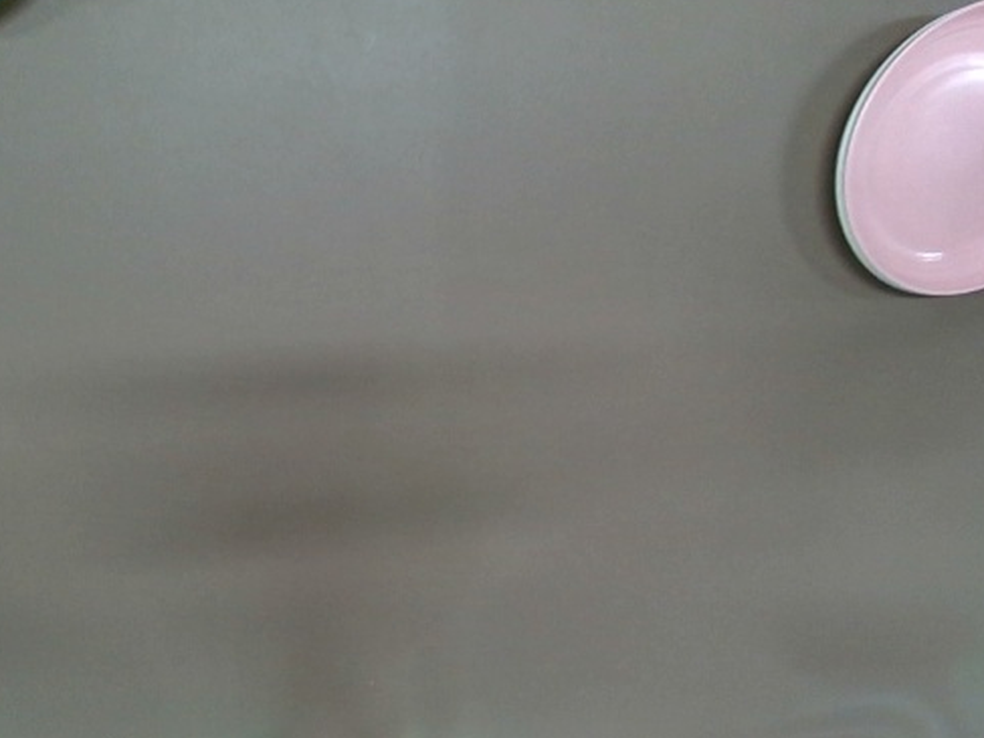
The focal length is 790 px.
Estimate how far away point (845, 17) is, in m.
0.539
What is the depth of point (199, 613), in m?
0.653
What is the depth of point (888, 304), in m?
0.618
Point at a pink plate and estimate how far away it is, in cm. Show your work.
Position in the image: (956, 140)
Endpoints: (953, 13), (953, 292)
Size in pixels = 292 − 13 = 279 px
Physical size ≈ 19.4 cm
Distance from the camera = focal length × physical size / size in pixels = 790 × 19.4 / 279 = 54.9 cm
